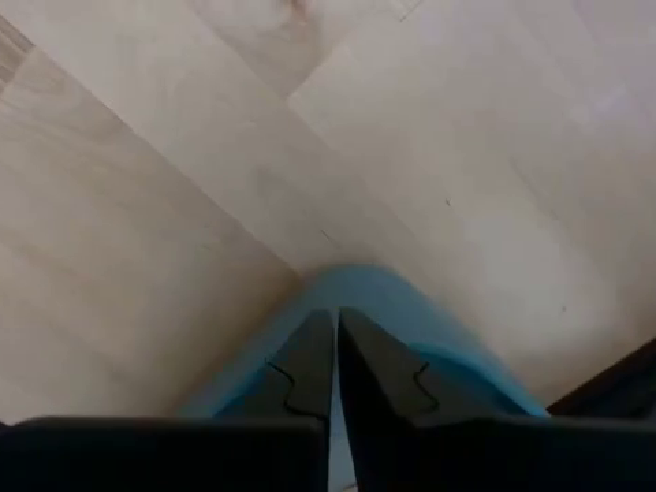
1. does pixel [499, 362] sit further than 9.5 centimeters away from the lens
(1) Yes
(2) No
(1)
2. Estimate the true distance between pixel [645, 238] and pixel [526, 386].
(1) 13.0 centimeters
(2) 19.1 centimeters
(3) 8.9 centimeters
(3)
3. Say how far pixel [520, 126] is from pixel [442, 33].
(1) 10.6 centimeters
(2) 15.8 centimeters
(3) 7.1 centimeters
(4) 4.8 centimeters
(4)
